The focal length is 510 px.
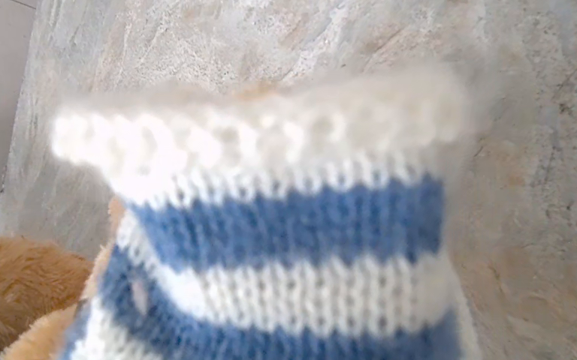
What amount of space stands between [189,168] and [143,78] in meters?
0.376

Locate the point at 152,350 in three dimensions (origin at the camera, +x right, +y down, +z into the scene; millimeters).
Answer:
(-19, 22, 66)

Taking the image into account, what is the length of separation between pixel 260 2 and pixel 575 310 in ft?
0.766

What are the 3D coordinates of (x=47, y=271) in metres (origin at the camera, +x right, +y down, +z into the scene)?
(-0.123, 0.044, 0.243)

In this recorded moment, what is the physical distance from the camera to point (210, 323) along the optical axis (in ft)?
0.212

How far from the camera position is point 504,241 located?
0.205 meters

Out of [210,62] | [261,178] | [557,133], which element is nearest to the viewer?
[261,178]

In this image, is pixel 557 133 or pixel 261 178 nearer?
pixel 261 178

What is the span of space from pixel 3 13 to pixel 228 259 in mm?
724

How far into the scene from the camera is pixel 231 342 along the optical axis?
64mm

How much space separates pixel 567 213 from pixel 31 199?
534 millimetres

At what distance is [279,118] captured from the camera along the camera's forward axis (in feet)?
0.191

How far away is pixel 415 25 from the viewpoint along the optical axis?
0.247 meters

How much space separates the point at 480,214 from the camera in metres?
0.213

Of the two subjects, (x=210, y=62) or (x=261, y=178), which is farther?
(x=210, y=62)

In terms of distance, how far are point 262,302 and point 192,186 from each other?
0.053 feet

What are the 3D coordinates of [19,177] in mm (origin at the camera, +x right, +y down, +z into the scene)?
(-326, -1, 583)

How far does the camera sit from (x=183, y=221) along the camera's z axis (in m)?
0.062

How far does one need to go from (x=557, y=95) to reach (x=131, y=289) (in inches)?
7.24

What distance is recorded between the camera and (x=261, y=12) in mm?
322

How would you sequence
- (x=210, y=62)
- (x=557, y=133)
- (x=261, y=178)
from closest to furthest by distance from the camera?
(x=261, y=178) → (x=557, y=133) → (x=210, y=62)

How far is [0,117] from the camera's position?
674 mm

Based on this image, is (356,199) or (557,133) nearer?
(356,199)
